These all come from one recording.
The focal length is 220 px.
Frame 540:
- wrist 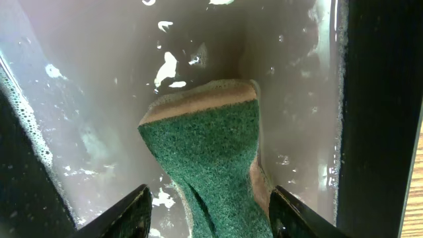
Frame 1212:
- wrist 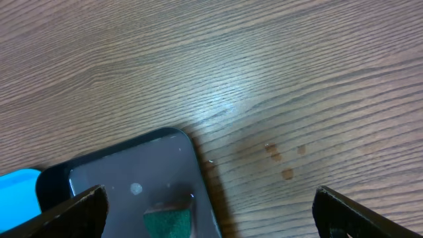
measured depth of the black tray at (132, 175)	26.0 centimetres
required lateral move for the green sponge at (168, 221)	left
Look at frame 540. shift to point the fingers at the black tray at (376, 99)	right 7.2 centimetres, up 4.0 centimetres
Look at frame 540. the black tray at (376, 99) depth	9.1 centimetres
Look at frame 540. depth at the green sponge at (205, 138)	8.5 centimetres
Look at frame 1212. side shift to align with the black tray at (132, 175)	left 9.4 centimetres
